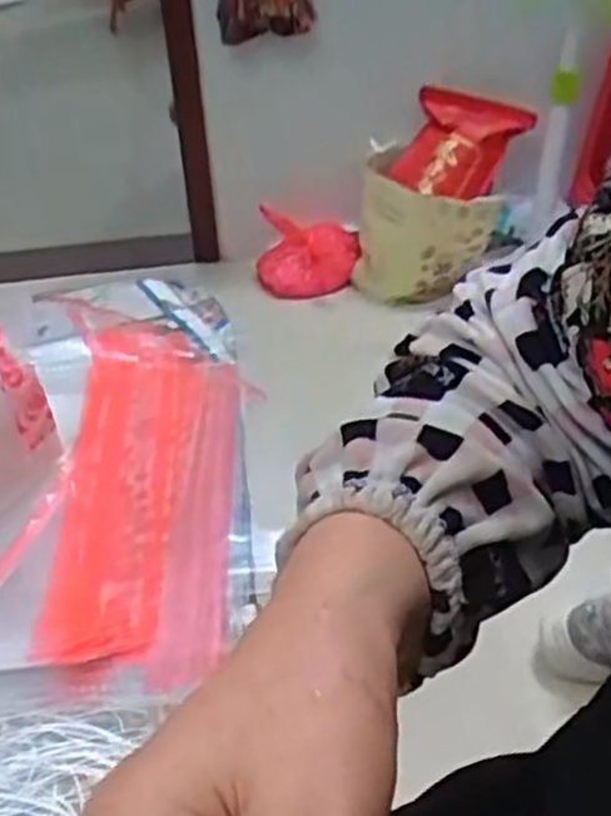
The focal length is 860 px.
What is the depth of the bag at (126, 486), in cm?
46.8
